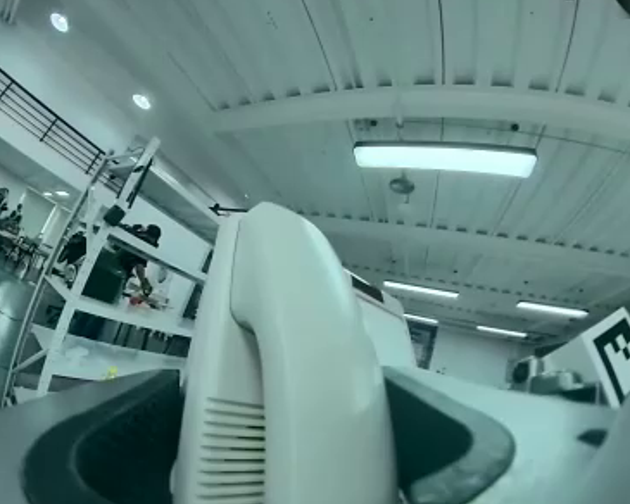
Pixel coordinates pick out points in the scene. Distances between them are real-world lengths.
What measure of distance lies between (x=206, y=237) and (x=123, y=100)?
6253 mm

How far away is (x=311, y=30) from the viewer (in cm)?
126.9

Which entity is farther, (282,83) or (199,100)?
(199,100)

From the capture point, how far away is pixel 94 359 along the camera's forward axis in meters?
1.179

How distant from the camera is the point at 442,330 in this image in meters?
6.536

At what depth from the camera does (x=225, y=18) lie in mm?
1242

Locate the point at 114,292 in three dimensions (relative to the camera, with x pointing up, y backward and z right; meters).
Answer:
(-0.262, -1.280, -1.192)

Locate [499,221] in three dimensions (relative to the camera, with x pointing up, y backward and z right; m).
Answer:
(0.302, -2.558, 2.000)

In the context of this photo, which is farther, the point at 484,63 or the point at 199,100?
the point at 199,100

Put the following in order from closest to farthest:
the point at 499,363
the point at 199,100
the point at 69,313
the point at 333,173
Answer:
the point at 69,313, the point at 199,100, the point at 333,173, the point at 499,363

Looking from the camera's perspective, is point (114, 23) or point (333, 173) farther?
point (333, 173)

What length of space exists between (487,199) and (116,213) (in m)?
2.962

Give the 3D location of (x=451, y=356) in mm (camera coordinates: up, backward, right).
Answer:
(-2643, -6164, 3496)

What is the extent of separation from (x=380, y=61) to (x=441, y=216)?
1926mm

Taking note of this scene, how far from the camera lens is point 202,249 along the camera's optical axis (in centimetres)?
474.6

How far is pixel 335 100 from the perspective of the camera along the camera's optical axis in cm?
165.9

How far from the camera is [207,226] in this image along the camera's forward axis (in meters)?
2.049

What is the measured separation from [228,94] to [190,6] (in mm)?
794

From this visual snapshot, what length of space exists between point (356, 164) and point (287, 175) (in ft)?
2.858

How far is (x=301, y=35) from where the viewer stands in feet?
4.324

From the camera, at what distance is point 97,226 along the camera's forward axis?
1151 mm

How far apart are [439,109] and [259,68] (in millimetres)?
1270

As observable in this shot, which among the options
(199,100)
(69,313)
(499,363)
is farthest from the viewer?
(499,363)
